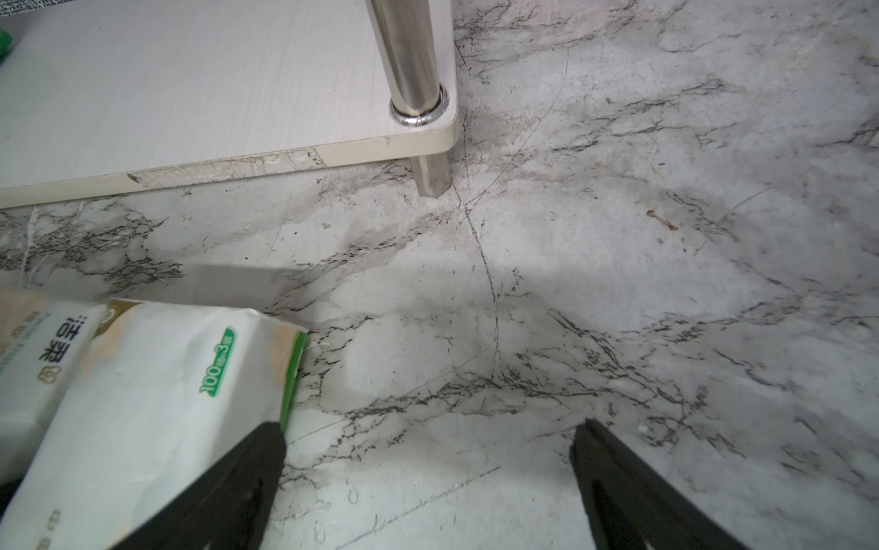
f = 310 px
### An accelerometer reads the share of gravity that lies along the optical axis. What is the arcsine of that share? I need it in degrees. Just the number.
67

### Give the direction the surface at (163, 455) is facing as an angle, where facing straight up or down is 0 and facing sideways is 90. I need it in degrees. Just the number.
7

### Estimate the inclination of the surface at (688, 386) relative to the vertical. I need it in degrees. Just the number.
90

